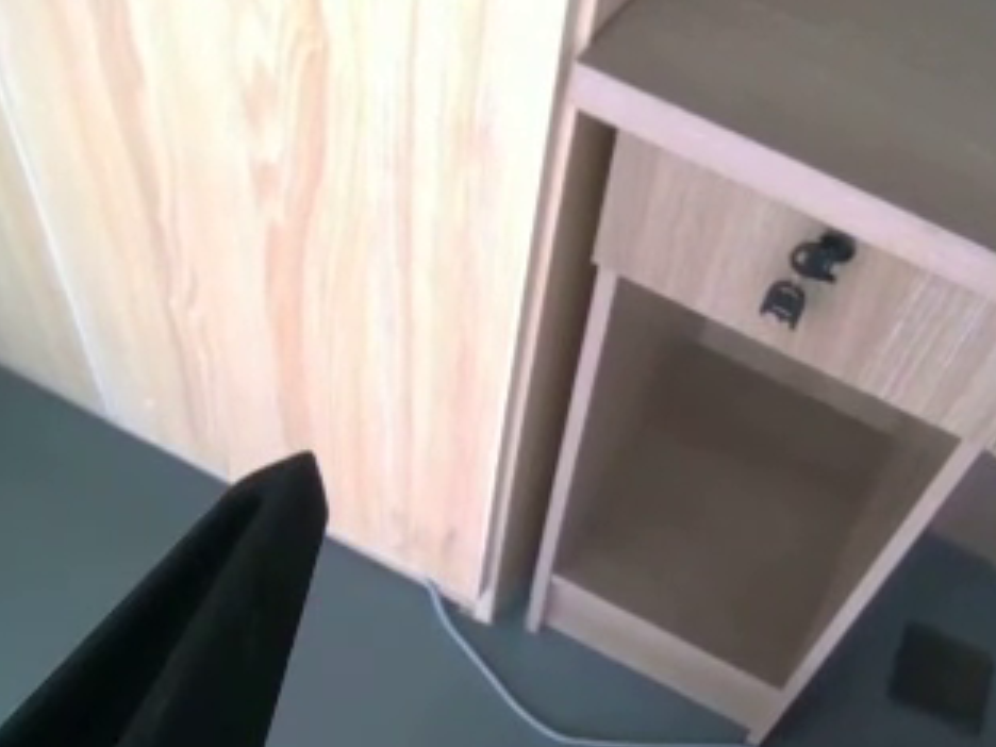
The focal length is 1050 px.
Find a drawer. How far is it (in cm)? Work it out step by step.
Position in the image: (901, 333)
Opposite edges: (607, 196), (977, 370)
Size in pixels = sqrt((977 - 607)**2 + (370 - 196)**2) = 409 px
Physical size ~ 23.6 cm
Depth = focal length * physical size / size in pixels = 1050 * 23.6 / 409 = 60.6 cm
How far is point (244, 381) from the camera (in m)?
0.876
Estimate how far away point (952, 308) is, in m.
0.573
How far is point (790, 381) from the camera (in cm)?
114.2
